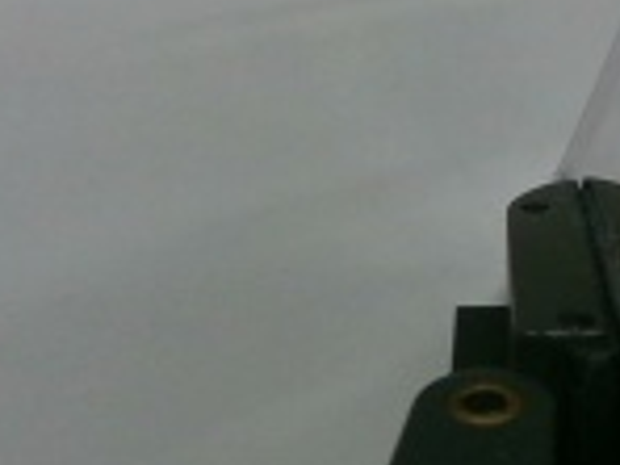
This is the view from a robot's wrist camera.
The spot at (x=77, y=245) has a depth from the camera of 162 mm.
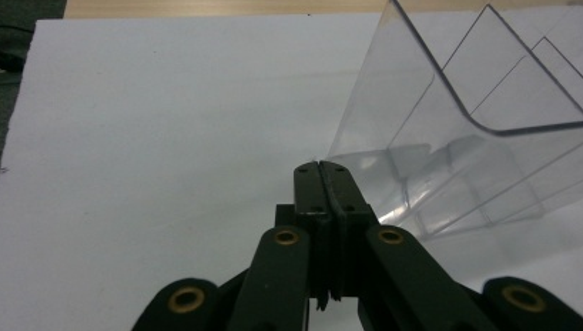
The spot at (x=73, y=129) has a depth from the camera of 172 mm.
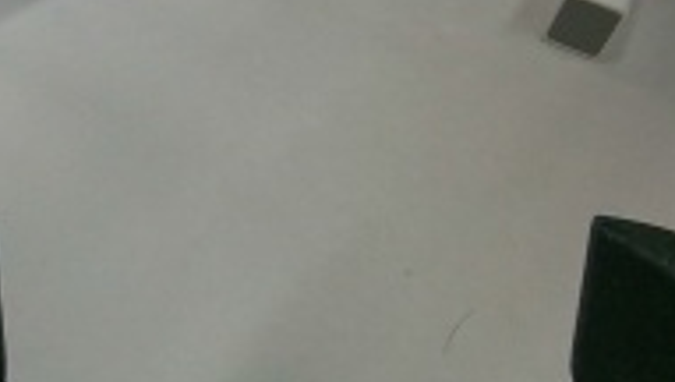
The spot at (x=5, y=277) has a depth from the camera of 160 mm.
